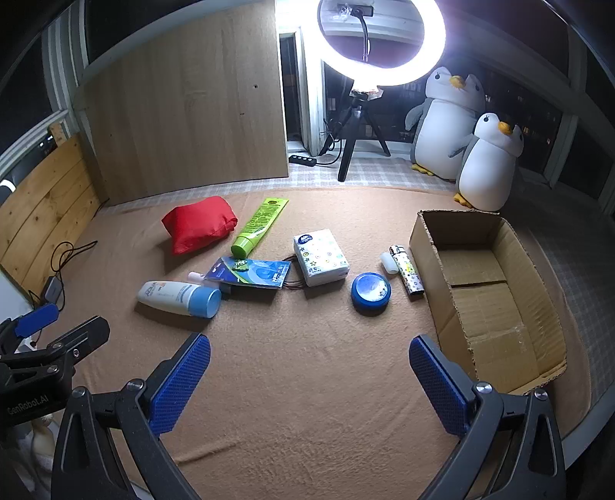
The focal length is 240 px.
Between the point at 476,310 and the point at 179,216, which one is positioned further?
the point at 179,216

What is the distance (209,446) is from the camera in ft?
0.606

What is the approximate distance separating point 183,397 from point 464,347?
22.9 cm

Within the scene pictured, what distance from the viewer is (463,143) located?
35.0 centimetres

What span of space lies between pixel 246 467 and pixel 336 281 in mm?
254

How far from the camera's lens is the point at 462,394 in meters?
0.060

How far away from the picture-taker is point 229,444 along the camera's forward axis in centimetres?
18.8

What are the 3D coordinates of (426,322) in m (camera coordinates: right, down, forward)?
(0.147, 0.070, 0.265)

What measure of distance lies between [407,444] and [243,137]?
576 mm

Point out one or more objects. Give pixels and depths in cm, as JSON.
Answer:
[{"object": "blue round tin", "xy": [370, 293], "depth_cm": 28.3}, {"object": "lighter", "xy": [406, 275], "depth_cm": 29.9}, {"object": "brown blanket", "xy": [307, 385], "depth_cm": 23.2}, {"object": "empty cardboard box", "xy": [496, 292], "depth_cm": 27.3}]

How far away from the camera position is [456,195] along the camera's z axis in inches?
16.52

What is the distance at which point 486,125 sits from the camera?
0.282 m

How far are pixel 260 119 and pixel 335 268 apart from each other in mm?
350

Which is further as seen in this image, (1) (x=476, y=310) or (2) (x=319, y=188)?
(2) (x=319, y=188)

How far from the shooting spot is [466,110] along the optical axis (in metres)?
0.339

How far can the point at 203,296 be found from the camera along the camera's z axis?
275 millimetres

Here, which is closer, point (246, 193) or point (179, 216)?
point (179, 216)

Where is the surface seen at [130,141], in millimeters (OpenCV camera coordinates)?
(-453, -318, 414)
